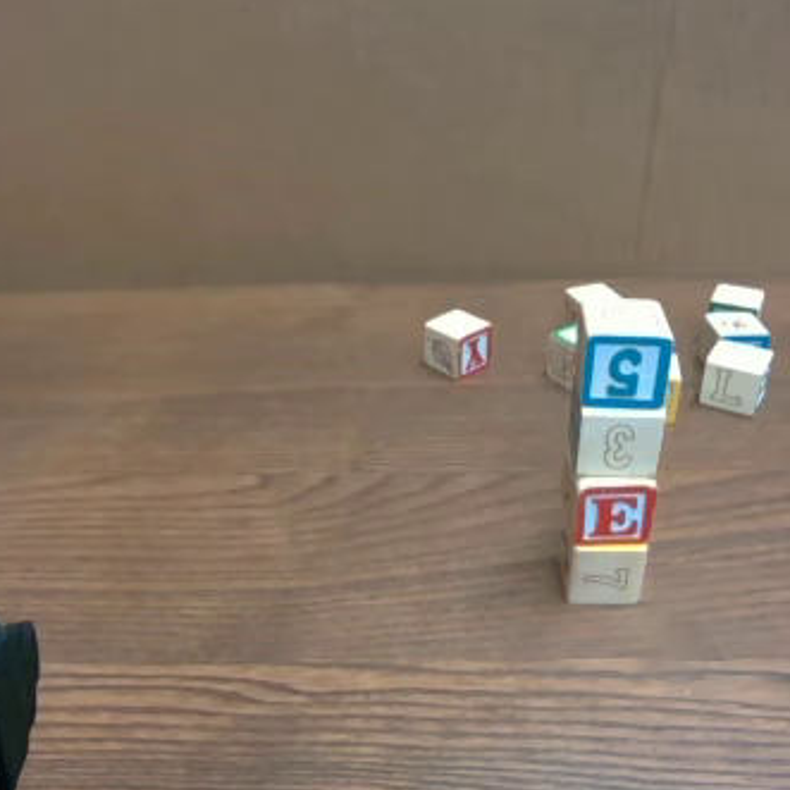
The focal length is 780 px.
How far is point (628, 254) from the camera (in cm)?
61.4
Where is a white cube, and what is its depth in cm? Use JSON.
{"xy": [736, 299], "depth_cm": 49.8}
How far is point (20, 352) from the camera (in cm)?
53.9
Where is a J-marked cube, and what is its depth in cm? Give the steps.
Pixel: (461, 335)
Opposite edges: (458, 311), (458, 378)
Size in pixels = 378 - 311 = 67 px
Physical size ≈ 4.2 cm
Depth = focal length * physical size / size in pixels = 780 * 4.2 / 67 = 48.9 cm
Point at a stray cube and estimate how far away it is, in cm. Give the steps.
Pixel: (736, 373)
Opposite edges: (728, 409), (744, 344)
Size in pixels = sqrt((744 - 728)^2 + (409 - 344)^2) = 67 px
Physical size ≈ 3.7 cm
Depth = focal length * physical size / size in pixels = 780 * 3.7 / 67 = 43.1 cm
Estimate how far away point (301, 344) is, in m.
0.53
